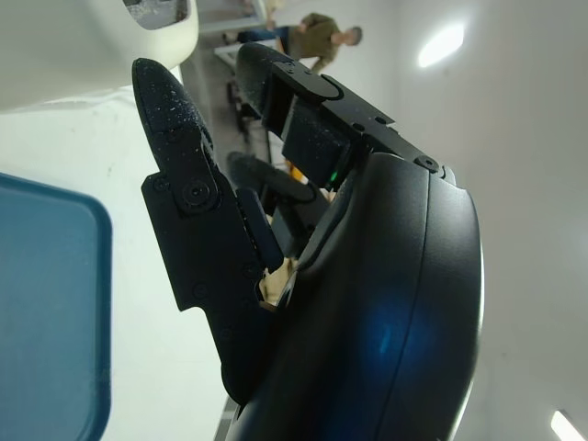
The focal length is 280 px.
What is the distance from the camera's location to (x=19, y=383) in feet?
0.797

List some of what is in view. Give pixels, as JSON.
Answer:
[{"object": "person", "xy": [322, 38]}]

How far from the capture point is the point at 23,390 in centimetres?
24.5

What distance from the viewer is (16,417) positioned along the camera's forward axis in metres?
0.234

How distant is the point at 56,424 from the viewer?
0.883ft

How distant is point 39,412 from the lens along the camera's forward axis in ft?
0.837

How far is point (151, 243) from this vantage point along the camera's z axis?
0.455 meters

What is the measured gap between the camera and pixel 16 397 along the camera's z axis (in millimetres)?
238
